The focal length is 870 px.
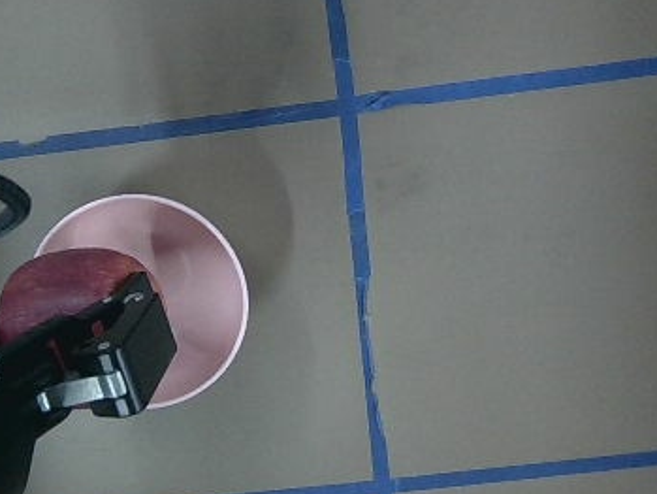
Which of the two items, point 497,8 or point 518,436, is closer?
point 497,8

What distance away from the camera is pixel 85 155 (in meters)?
0.49

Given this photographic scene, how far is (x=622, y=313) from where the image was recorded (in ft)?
1.75

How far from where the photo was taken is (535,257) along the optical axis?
1.712ft

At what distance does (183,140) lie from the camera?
0.50m

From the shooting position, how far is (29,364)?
0.30 m

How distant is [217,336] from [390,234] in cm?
11.6

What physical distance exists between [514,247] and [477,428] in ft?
0.38

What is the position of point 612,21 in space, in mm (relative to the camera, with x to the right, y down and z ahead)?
(155, -124, 493)

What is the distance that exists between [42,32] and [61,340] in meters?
0.23

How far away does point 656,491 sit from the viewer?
0.56 metres

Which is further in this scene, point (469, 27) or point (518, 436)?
point (518, 436)

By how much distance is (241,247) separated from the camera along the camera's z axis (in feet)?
1.68

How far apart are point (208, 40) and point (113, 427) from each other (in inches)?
9.53

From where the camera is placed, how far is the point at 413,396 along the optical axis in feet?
1.77

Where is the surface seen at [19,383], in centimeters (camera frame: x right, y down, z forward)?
(-10.7, 4.7, 29.6)

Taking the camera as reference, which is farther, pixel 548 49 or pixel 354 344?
pixel 354 344

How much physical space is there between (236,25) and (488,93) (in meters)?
0.15

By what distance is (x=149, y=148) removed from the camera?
0.49 m

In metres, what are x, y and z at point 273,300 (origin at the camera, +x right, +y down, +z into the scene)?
(-0.033, 0.032, 0.522)

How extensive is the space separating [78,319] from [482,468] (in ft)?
1.02
